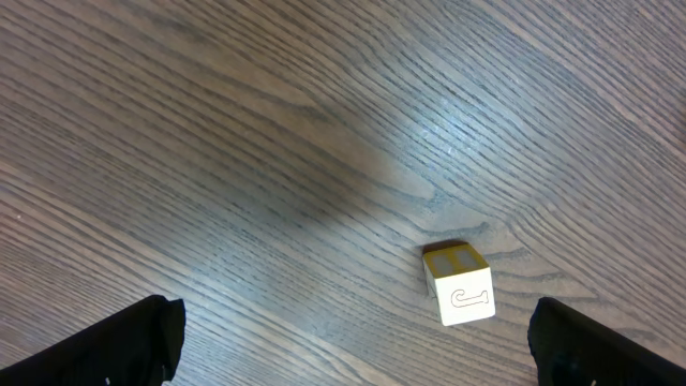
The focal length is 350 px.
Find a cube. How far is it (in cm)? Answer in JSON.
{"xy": [456, 267], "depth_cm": 18.7}
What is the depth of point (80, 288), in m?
0.212
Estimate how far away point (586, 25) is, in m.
0.175
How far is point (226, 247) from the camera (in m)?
0.206
